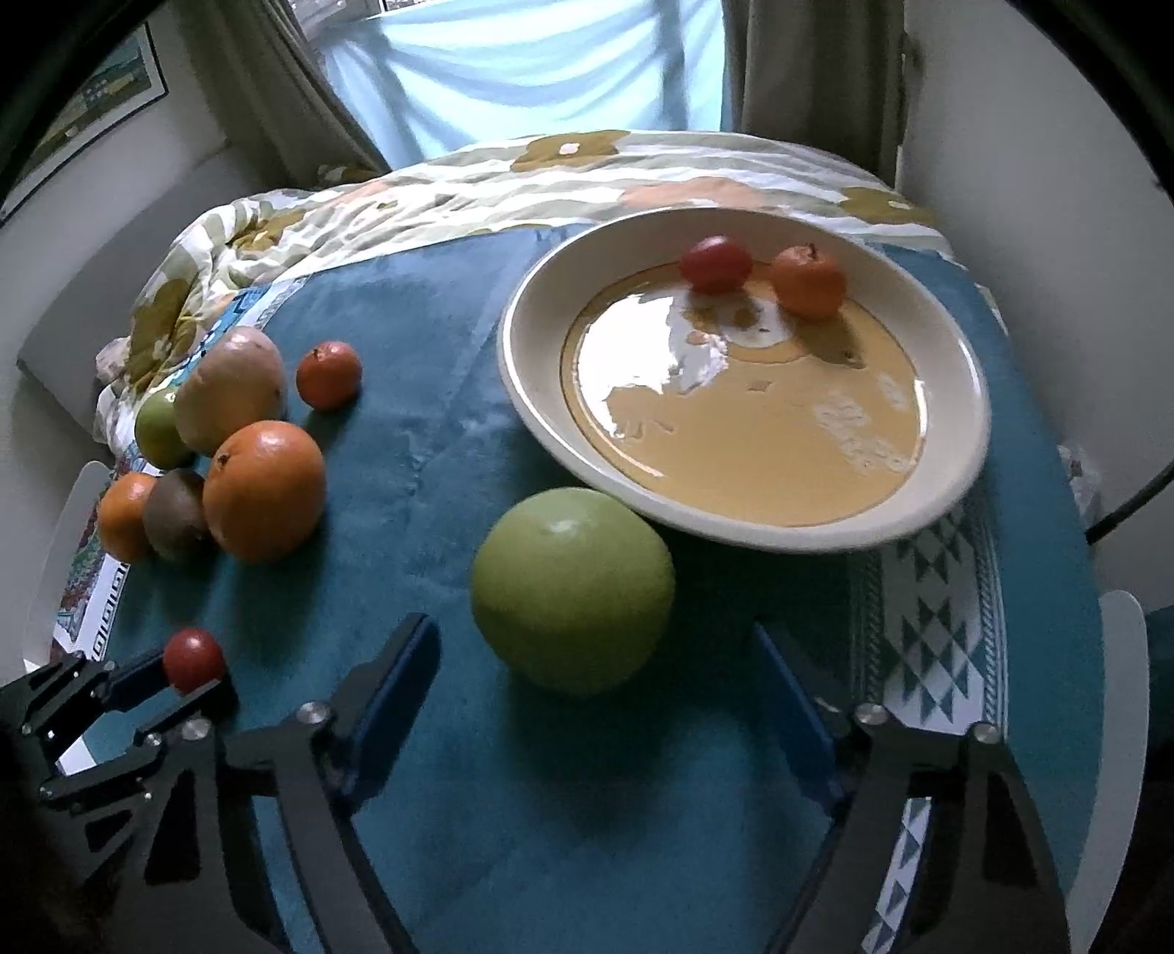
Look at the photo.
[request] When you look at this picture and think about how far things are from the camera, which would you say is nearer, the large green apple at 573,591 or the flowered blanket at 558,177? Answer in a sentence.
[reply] Between the large green apple at 573,591 and the flowered blanket at 558,177, the one that comes first in depth is the large green apple.
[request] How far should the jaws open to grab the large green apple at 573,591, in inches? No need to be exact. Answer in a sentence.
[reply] To fit around the large green apple at 573,591, the fingers should spread 2 in.
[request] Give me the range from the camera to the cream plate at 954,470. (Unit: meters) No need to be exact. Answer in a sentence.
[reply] Measured from the camera, the cream plate at 954,470 is 0.11 m away.
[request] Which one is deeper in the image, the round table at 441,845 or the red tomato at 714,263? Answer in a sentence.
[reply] When the red tomato at 714,263 and the round table at 441,845 are compared by camera distance, the farther is the red tomato.
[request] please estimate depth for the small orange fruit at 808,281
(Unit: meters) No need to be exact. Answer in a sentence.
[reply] The camera is separated from the small orange fruit at 808,281 by 0.17 m.
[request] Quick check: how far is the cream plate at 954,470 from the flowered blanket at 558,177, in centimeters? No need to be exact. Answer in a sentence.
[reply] As the crow flies, the cream plate at 954,470 to the flowered blanket at 558,177 is 94 cm.
